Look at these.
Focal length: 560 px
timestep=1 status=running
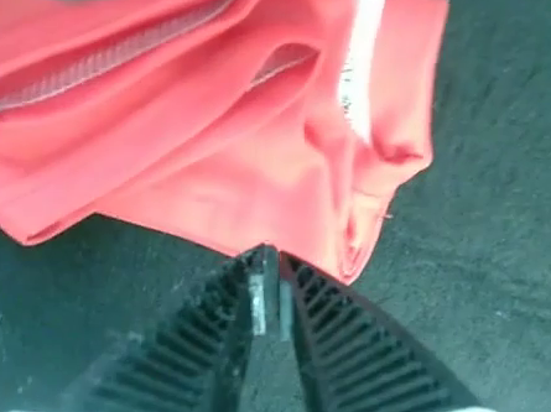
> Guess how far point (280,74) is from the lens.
5.9 inches.
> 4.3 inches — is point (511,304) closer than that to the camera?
No.
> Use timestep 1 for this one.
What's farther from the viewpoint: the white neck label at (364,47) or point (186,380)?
The white neck label at (364,47).
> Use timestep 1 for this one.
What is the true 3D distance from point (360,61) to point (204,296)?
3.4 inches.
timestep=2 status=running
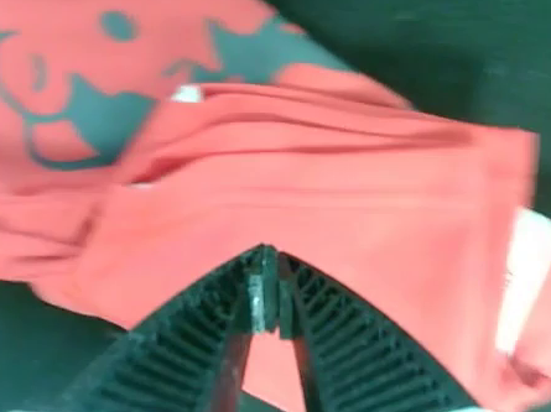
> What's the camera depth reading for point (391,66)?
6.8 inches.
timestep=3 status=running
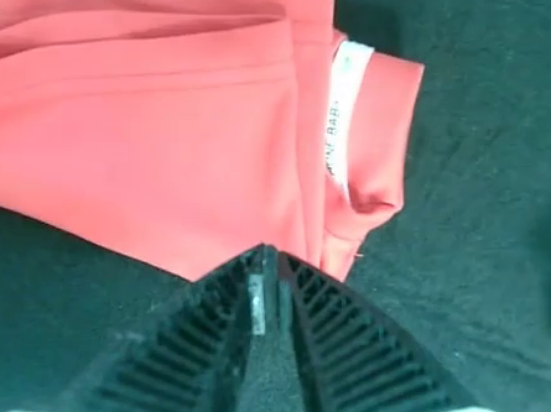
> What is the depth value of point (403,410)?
3.4 inches.
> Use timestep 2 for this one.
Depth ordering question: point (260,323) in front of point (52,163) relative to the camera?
Yes.
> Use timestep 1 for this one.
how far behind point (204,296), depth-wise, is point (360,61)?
1.9 inches.
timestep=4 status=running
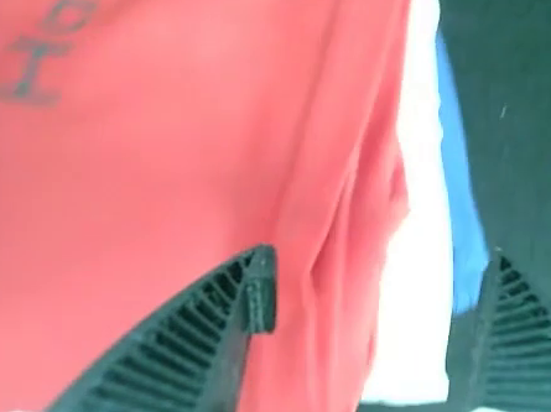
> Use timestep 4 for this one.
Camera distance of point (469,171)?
8.8 inches.
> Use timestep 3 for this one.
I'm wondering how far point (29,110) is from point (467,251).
6.5 inches.
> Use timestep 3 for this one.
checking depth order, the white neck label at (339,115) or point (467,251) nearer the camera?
The white neck label at (339,115).
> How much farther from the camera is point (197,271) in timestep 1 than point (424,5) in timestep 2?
1.9 inches.
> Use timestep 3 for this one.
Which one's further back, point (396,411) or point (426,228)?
Point (426,228).
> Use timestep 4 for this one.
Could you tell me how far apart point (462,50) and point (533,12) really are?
1.4 inches.
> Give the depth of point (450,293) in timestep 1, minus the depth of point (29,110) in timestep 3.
1.6 inches.
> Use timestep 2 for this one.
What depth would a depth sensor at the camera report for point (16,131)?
7.1 inches.
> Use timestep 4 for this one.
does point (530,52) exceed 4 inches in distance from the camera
Yes.
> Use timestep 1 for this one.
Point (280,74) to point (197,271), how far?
3.8 inches.
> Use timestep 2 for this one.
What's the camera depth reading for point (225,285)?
4.6 inches.
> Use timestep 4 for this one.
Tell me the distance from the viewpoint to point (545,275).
8.9 inches.
